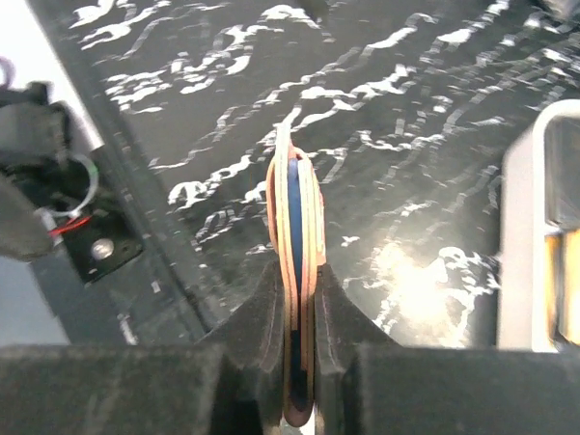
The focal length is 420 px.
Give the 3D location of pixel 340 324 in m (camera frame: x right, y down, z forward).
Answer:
(0.011, 0.023, 0.089)

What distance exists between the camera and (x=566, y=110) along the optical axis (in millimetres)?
328

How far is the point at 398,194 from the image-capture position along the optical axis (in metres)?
0.41

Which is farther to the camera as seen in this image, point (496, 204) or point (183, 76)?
point (183, 76)

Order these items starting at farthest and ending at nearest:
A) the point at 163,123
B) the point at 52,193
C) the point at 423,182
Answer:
1. the point at 163,123
2. the point at 423,182
3. the point at 52,193

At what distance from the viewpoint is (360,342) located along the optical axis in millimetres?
79

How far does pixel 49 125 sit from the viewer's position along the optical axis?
0.34 meters

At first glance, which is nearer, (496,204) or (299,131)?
(496,204)

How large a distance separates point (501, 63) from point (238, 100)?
0.28 metres

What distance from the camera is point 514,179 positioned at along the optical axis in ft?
1.20

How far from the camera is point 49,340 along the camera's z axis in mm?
420

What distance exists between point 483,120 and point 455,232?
4.72 inches

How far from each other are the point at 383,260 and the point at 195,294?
0.19m

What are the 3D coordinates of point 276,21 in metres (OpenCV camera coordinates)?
(-0.015, -0.216, 0.462)

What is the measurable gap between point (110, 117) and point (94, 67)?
66 mm

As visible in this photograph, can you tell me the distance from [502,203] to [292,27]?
0.29 meters

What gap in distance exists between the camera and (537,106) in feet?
1.34

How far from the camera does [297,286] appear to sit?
11.4 centimetres

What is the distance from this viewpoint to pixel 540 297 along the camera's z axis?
302 millimetres

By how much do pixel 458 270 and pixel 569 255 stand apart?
0.09 meters

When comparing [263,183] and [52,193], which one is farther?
[263,183]

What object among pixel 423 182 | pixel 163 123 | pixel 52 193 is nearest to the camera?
pixel 52 193

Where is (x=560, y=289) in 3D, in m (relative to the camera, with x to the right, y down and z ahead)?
(0.220, 0.059, 0.329)
